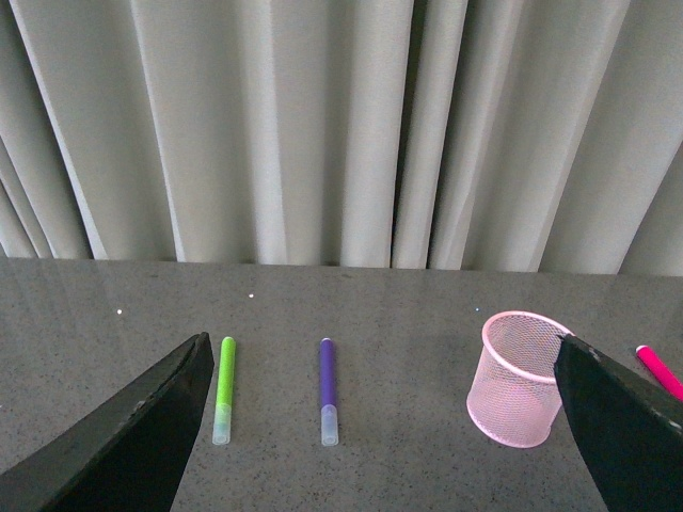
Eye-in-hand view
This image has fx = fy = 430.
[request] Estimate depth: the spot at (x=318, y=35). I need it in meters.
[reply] The camera is 0.503 meters from the spot at (x=318, y=35).
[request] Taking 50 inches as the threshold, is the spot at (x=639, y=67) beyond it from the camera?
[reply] no
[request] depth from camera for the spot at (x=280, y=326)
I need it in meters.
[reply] Somewhere near 0.535 meters.
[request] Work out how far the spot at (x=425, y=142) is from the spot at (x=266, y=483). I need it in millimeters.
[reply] Just about 434 millimeters.
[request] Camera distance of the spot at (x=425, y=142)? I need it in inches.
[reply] It's 21.9 inches away.
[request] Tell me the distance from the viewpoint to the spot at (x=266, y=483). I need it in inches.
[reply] Roughly 14.0 inches.
